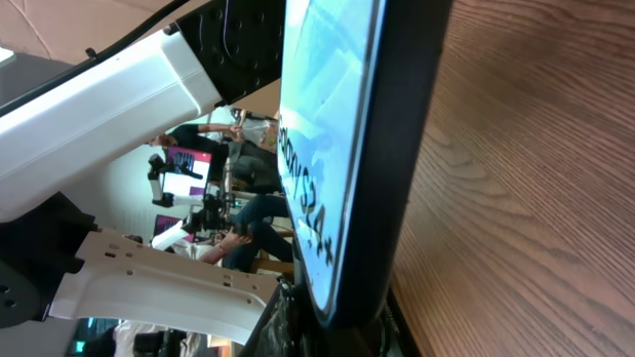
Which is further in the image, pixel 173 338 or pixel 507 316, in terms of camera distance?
pixel 173 338

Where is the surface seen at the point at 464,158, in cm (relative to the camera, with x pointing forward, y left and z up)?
(36.8, -16.2, 2.2)

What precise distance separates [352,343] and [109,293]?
27.3 centimetres

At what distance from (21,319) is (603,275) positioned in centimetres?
40.9

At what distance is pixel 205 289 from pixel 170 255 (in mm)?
48

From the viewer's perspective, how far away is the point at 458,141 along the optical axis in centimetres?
38.2

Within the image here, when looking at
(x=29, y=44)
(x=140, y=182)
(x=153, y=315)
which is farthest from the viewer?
(x=140, y=182)

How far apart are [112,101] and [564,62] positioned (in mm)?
351

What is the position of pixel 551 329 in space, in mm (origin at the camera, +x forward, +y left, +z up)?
(252, -178, -115)

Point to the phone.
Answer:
(334,141)

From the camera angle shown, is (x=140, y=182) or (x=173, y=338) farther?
(x=140, y=182)

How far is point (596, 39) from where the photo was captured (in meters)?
0.264

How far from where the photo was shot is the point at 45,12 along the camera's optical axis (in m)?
0.614

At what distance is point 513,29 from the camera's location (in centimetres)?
34.0

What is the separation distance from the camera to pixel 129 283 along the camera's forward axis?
0.880 feet

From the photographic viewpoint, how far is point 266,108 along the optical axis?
0.804 metres

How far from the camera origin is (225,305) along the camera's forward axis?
0.304 meters

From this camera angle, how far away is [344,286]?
0.206 ft
